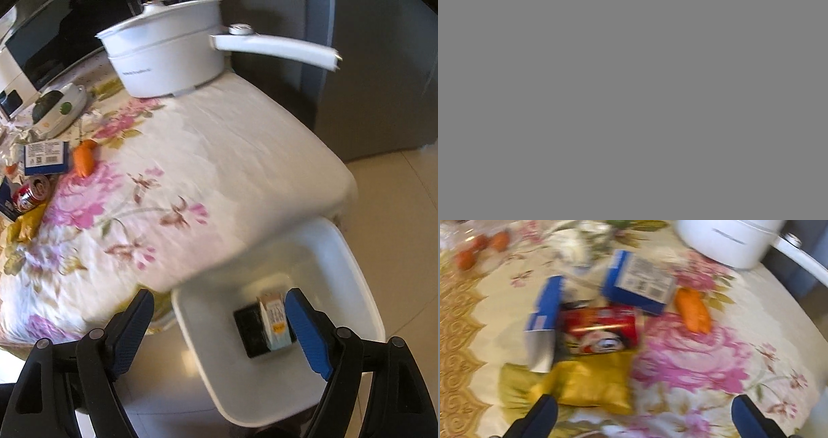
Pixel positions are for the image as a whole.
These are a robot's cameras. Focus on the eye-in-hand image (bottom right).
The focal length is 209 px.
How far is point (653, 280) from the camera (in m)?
0.242
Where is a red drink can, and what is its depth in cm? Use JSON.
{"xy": [600, 327], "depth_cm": 20.6}
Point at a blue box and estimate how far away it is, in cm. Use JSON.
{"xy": [639, 282], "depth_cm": 23.1}
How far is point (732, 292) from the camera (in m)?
0.353
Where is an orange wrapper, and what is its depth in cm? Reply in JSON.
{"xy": [692, 309], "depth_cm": 27.7}
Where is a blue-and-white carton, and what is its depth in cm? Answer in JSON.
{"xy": [545, 325], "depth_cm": 15.2}
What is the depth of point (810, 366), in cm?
29.2
